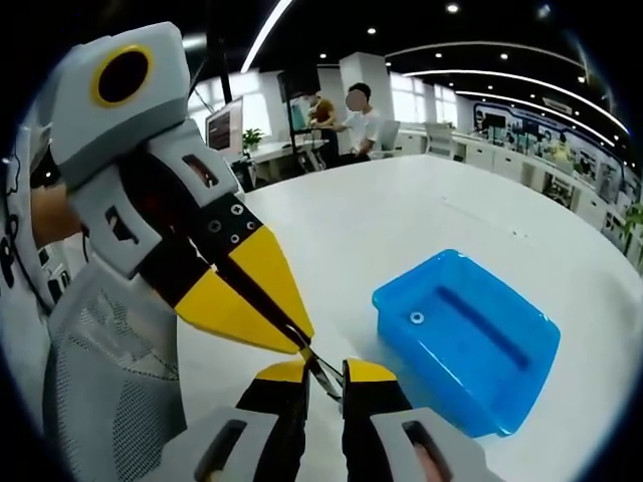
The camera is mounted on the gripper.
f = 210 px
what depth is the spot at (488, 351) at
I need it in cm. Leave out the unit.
15.0
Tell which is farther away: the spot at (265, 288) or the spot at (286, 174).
spot at (286, 174)
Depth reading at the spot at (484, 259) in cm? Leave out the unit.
26.3
